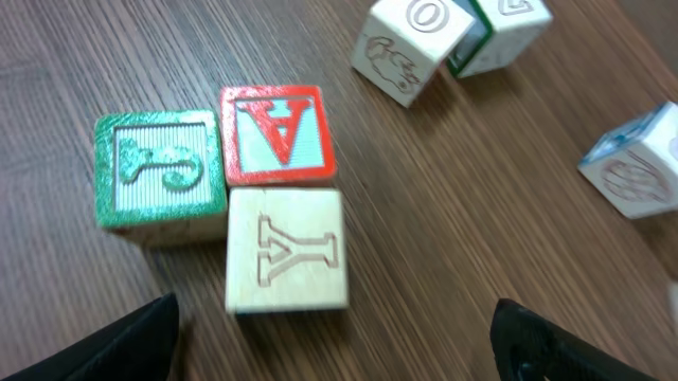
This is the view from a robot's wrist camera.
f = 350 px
Question: When pixel columns are numbered from the left, which object has the smaller column index, the red-framed cube @ (277,141) or the whitish block @ (413,32)?
(A) the whitish block
(B) the red-framed cube
Answer: B

Question: With y growing downward, would a filter keeping objects whose y is greater than the y of the whitish block @ (413,32) keep the red-framed cube @ (277,141)?
(A) yes
(B) no
Answer: A

Question: From the viewpoint of someone facing the lens, which side is the red-framed cube @ (277,141) on when compared to the whitish block @ (413,32), left or right?
(A) right
(B) left
Answer: A

Question: With image rows numbered from the top starting at zero, is the row number of the red-framed cube @ (277,141) smaller than that of the whitish block @ (413,32)?
(A) yes
(B) no
Answer: B

